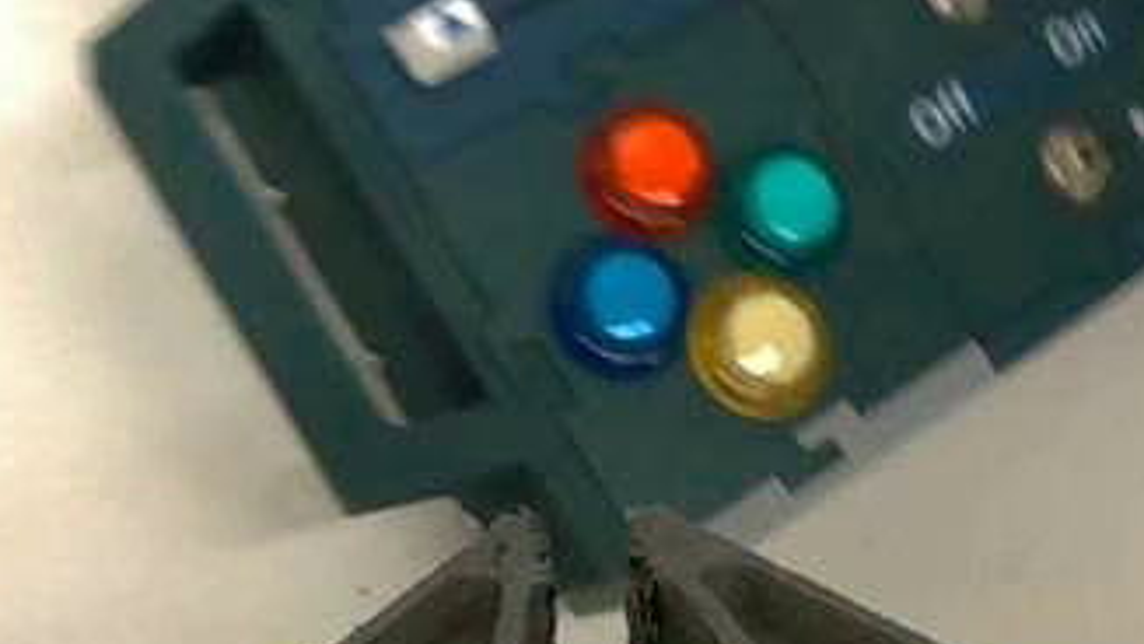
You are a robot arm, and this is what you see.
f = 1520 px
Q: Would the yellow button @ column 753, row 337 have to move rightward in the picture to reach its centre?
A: No
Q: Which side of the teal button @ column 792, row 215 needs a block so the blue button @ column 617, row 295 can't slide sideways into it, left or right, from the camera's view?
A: Left
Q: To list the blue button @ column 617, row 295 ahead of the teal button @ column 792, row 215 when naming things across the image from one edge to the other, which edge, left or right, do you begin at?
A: Left
